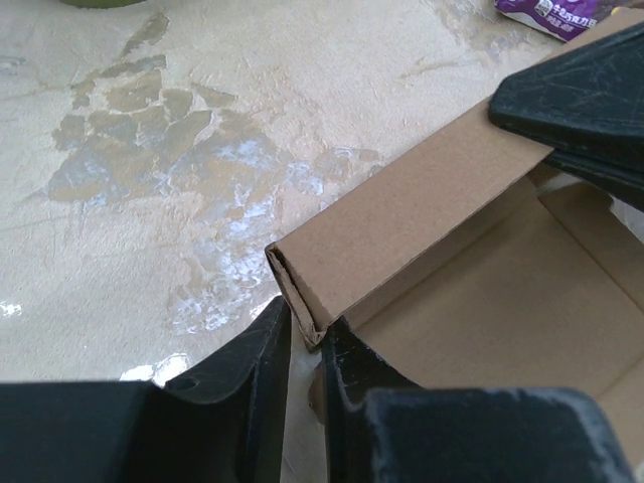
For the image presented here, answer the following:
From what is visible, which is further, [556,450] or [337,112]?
[337,112]

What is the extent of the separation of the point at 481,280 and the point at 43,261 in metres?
0.193

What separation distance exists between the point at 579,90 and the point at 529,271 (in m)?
0.104

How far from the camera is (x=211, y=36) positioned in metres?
0.208

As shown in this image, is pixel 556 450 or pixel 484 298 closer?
pixel 556 450

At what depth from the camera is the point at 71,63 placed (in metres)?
0.197

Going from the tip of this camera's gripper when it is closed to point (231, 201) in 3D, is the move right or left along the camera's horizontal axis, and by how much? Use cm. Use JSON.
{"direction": "left", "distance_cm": 3.6}

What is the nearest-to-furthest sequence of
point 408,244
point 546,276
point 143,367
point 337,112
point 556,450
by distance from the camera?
point 556,450
point 408,244
point 143,367
point 546,276
point 337,112

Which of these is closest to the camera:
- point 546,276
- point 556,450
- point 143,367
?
point 556,450

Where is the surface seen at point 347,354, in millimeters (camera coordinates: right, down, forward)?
(4, 26, 92)

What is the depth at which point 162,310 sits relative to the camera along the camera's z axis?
164 mm

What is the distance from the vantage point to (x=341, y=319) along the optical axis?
0.122 meters

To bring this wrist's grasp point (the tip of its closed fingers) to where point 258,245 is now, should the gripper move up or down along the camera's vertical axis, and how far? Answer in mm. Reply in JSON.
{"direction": "up", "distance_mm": 24}

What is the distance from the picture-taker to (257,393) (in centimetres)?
7.1

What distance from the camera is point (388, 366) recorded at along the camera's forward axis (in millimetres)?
86

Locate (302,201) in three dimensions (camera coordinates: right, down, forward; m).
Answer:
(-0.012, -0.020, 0.184)

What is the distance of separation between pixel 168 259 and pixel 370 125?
0.116 metres

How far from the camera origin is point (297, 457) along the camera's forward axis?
0.151m

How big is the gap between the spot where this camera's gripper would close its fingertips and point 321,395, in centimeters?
3.7

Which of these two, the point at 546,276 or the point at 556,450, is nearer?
the point at 556,450

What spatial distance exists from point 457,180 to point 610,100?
3.8cm

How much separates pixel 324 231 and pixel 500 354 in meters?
0.110

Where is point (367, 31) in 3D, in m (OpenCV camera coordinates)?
(0.022, -0.118, 0.216)

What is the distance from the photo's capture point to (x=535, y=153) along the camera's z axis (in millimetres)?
100

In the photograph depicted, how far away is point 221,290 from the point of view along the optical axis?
0.169 meters

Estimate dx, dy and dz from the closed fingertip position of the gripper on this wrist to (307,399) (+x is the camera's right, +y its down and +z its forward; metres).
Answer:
(0.000, 0.038, 0.010)

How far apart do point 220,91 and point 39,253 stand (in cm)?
11.2
